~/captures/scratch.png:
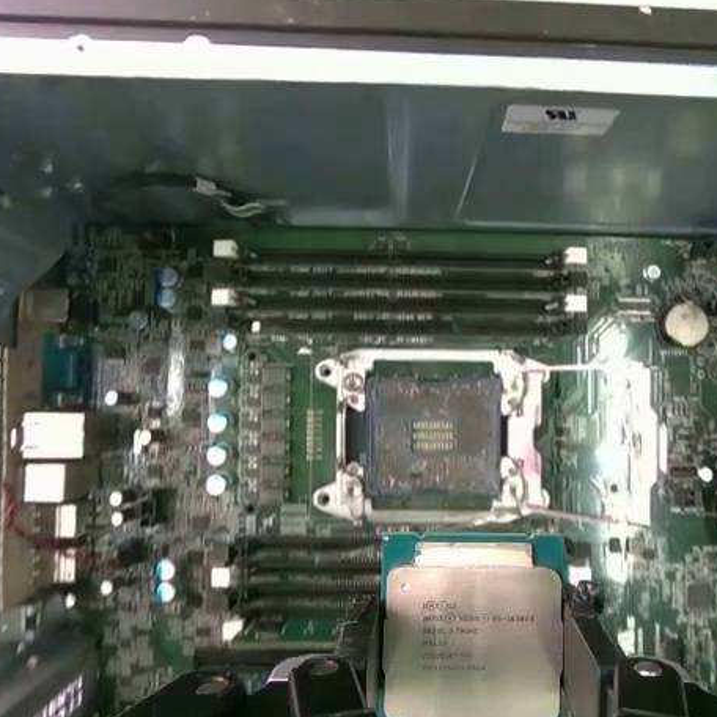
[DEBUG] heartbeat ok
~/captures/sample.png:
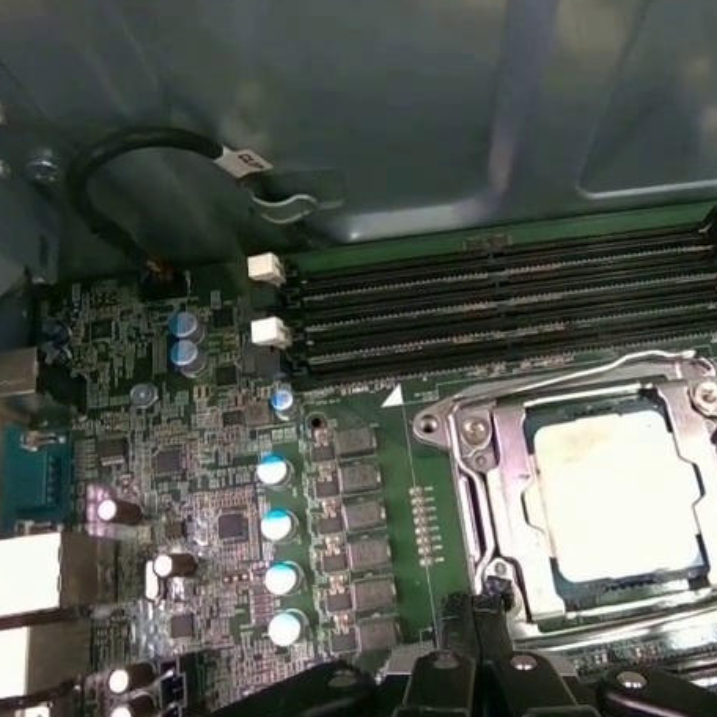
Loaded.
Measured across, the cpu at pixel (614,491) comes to 5 cm.
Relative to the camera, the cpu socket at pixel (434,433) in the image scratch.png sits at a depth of 27 cm.
